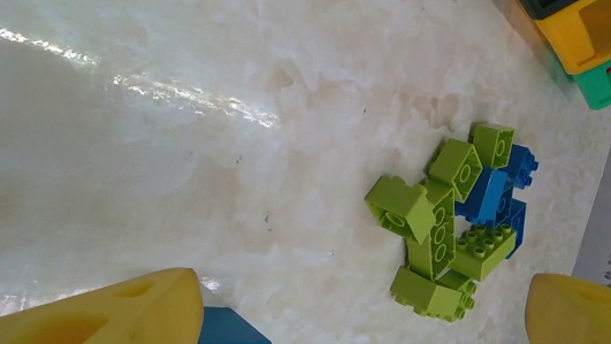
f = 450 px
Suppose someone nudged the blue lego @ column 479, row 211 farther from the gripper. In the camera's view, would it shift left or right? Answer: right
If the orange-yellow bin @ column 606, row 24 were pushed sideways toward the image's middle, would it go right or left? Answer: left
To tap the blue lego @ column 479, row 211 on the edge farthest from the gripper, which edge should the gripper aim for, right or left as seen by the camera? Answer: right
If you swept your gaze across the photo from one side edge to the other, which edge, left or right, should you start from to reach the blue brick @ column 522, row 162 as early as possible? Answer: right
